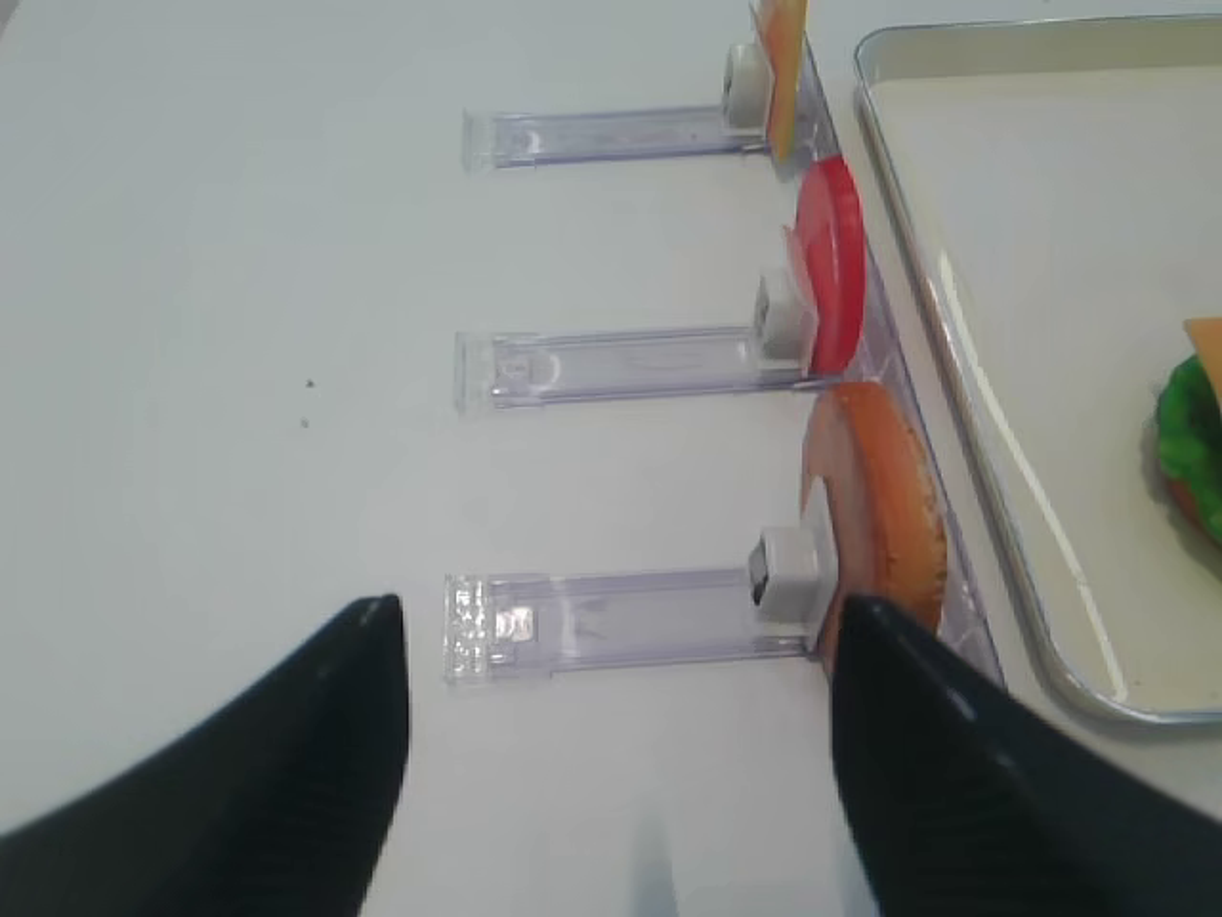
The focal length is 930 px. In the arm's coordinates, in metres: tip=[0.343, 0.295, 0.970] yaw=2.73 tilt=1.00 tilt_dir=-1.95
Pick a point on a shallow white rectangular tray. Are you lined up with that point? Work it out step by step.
Shallow white rectangular tray: at (1070, 287)
Spot straight below the gripper: (652, 898)
Error right in the picture ≈ 0.193 m
Error up in the picture ≈ 0.239 m
Picture right, in the arm's axes = (cos(yaw), sin(yaw)) = (cos(2.73), sin(2.73)) = (-0.916, 0.400)
Picture up, in the arm's axes = (-sin(yaw), cos(yaw)) = (-0.400, -0.916)
Move = error right * picture right + error up * picture up = 0.193 * (-0.916, 0.400) + 0.239 * (-0.400, -0.916) = (-0.272, -0.142) m
New position = tip + move = (0.343, 0.295) + (-0.272, -0.142) = (0.071, 0.153) m
Length of the move = sqrt((-0.272)^2 + (-0.142)^2) = 0.307 m
Lined up (within 0.02 m)? 0.307 >= 0.02, so no
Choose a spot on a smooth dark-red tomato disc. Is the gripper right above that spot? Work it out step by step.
Smooth dark-red tomato disc: at (831, 287)
Spot straight below the gripper: (652, 898)
Error right in the picture ≈ 0.073 m
Error up in the picture ≈ 0.188 m
Picture right, in the arm's axes = (cos(yaw), sin(yaw)) = (cos(2.73), sin(2.73)) = (-0.916, 0.400)
Picture up, in the arm's axes = (-sin(yaw), cos(yaw)) = (-0.400, -0.916)
Move = error right * picture right + error up * picture up = 0.073 * (-0.916, 0.400) + 0.188 * (-0.400, -0.916) = (-0.142, -0.143) m
New position = tip + move = (0.343, 0.295) + (-0.142, -0.143) = (0.201, 0.152) m
Length of the move = sqrt((-0.142)^2 + (-0.143)^2) = 0.202 m
Lined up (within 0.02 m)? 0.202 >= 0.02, so no
